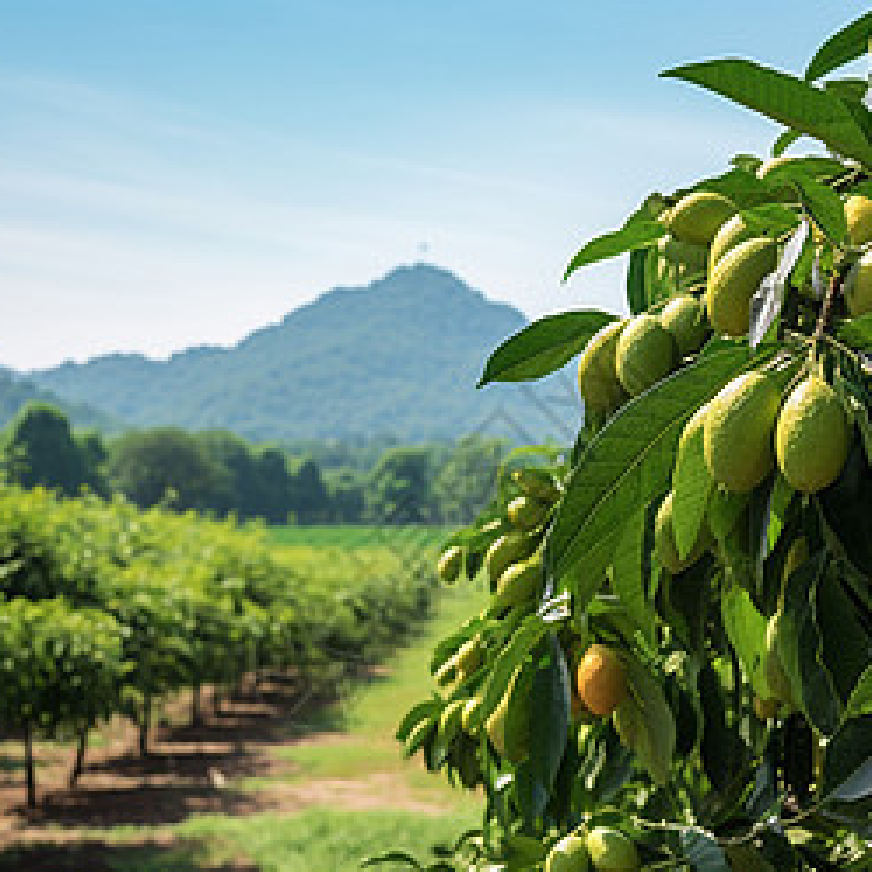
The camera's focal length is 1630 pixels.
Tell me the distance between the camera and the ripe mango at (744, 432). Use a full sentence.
Measured from the camera, the ripe mango at (744, 432) is 1.20 meters away.
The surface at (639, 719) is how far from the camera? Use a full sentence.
The image puts the surface at (639, 719) at a depth of 1.35 meters.
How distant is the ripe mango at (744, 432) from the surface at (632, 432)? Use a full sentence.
The real-world distance between the surface at (632, 432) and the ripe mango at (744, 432) is approximately 0.08 meters.
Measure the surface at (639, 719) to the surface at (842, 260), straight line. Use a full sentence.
The actual distance between the surface at (639, 719) and the surface at (842, 260) is close to 0.41 meters.
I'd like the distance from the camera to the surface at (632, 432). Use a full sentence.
Seen from the camera, the surface at (632, 432) lies at a depth of 1.23 meters.
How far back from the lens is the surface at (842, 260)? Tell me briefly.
The depth at the surface at (842, 260) is 1.24 meters.
